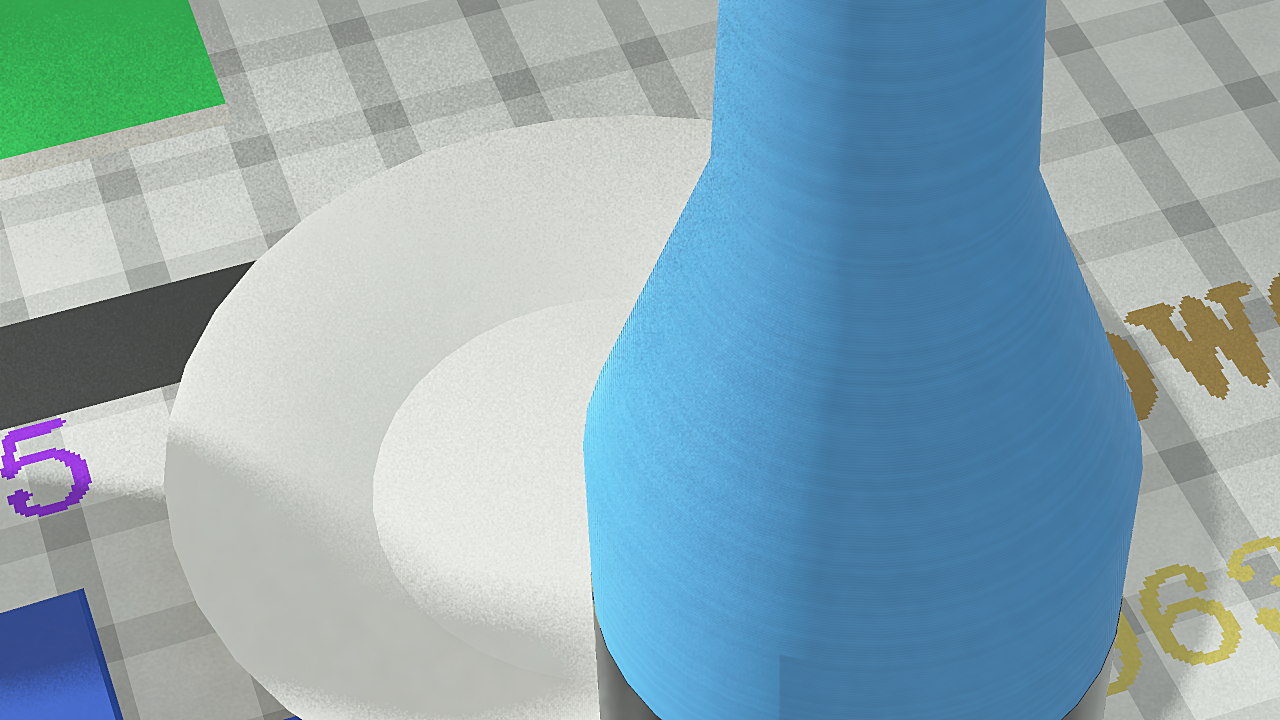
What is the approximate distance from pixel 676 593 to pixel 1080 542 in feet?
0.136

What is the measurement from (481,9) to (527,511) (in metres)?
0.132

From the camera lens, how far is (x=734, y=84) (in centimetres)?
25.8

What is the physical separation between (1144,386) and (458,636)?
0.129 meters

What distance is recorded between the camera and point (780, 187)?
10.24 inches

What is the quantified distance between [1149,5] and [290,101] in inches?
6.66

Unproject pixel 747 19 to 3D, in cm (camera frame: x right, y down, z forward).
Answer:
(0.9, -3.0, 25.1)

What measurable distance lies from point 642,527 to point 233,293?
0.693 ft

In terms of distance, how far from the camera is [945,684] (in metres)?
0.289

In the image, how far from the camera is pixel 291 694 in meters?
0.432

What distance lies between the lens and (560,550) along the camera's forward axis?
0.466m

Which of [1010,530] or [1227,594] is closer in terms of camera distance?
[1010,530]

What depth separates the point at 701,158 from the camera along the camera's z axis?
51.1 centimetres

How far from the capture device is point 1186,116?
0.537m

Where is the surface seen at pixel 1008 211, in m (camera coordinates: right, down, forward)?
(0.034, -0.014, 0.265)

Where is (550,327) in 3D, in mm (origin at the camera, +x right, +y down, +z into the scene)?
(-16, -6, 500)

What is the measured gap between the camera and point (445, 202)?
0.506 m

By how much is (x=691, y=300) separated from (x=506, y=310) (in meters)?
0.225

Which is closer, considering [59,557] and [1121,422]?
[1121,422]

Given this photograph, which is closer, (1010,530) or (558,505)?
(1010,530)

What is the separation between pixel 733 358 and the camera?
0.902ft
